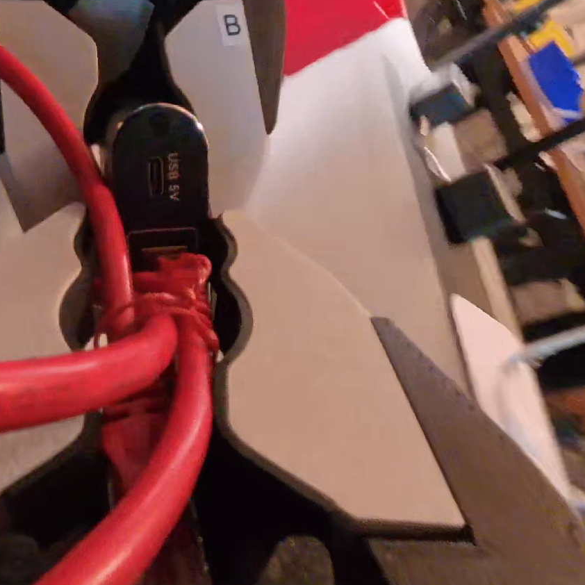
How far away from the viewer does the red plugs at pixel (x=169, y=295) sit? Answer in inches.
about 4.2 inches

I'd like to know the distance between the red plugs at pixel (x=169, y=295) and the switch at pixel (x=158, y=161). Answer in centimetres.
about 3.1 centimetres

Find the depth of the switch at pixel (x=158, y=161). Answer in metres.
about 0.116 metres

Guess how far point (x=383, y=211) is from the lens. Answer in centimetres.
about 55.2 centimetres

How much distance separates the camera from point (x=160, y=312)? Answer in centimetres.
about 9.5 centimetres

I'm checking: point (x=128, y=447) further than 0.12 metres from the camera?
nope

